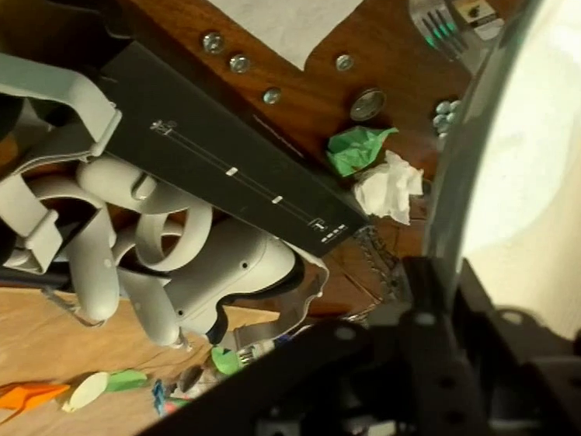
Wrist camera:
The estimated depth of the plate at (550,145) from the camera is 0.195 m.
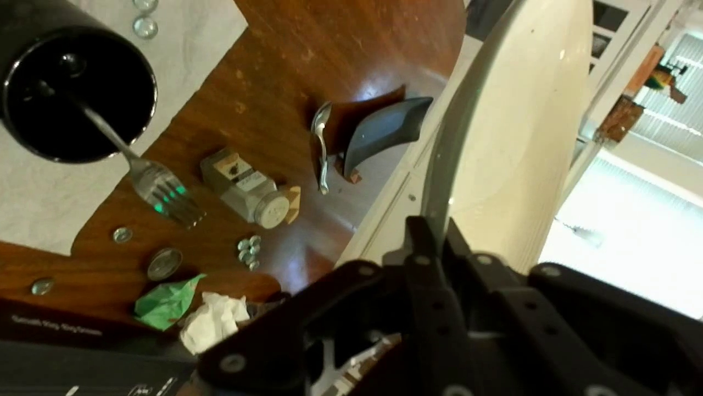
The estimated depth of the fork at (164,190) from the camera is 0.267 m.
